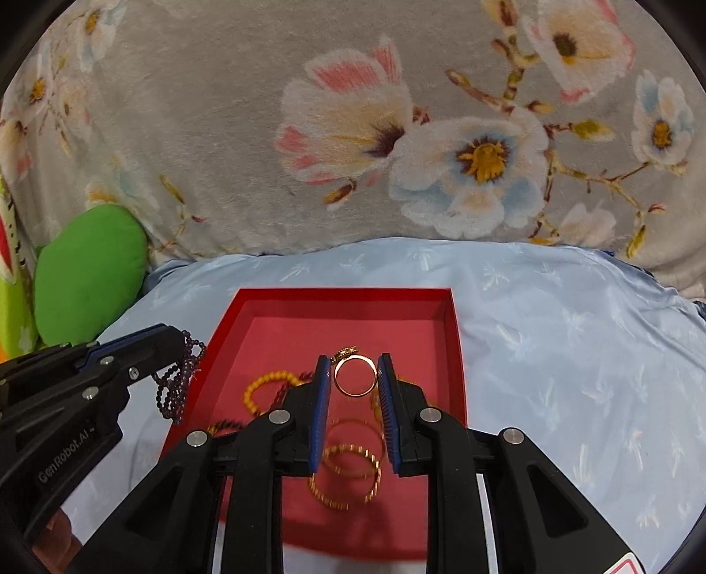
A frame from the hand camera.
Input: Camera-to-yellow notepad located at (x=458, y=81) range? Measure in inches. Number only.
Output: not found
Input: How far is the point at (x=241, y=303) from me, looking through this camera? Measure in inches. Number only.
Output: 12.0
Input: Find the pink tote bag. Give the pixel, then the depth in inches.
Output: can't see any pink tote bag
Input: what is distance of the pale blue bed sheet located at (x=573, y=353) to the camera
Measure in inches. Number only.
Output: 8.8
